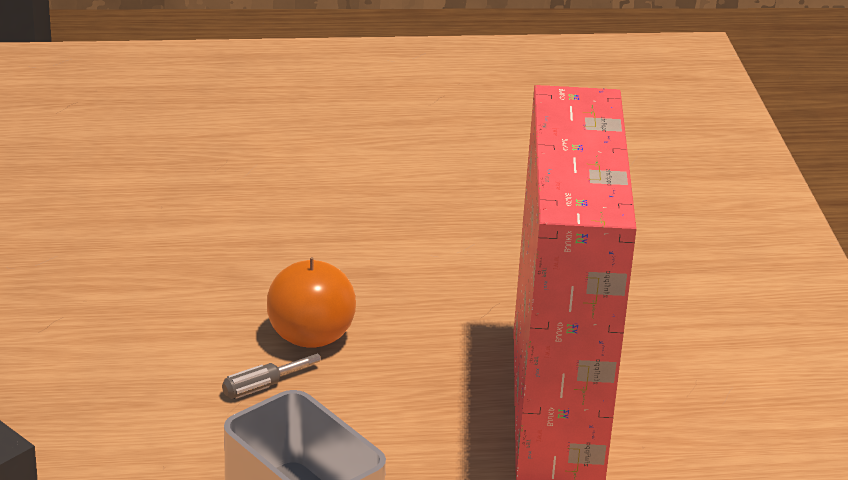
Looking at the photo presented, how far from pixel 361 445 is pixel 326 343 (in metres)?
0.18

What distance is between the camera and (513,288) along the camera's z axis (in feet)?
4.93

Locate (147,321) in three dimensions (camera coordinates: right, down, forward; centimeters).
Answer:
(-20.7, 6.1, 144.5)

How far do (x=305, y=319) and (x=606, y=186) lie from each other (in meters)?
0.27

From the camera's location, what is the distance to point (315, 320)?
1.39m

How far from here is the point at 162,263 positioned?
1.51 m

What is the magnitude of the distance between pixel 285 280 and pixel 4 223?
282 mm

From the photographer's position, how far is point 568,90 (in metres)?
1.33

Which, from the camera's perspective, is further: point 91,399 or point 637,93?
point 637,93

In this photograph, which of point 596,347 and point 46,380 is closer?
point 596,347

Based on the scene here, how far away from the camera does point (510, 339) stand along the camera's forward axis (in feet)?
4.74

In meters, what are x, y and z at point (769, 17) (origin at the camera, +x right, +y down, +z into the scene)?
(0.716, -0.461, 4.006)

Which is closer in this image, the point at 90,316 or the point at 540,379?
the point at 540,379

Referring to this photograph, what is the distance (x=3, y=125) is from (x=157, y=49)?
7.55 inches

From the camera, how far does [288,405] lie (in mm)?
1283

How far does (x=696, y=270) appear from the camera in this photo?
1.53 metres

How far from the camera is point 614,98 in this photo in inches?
52.28
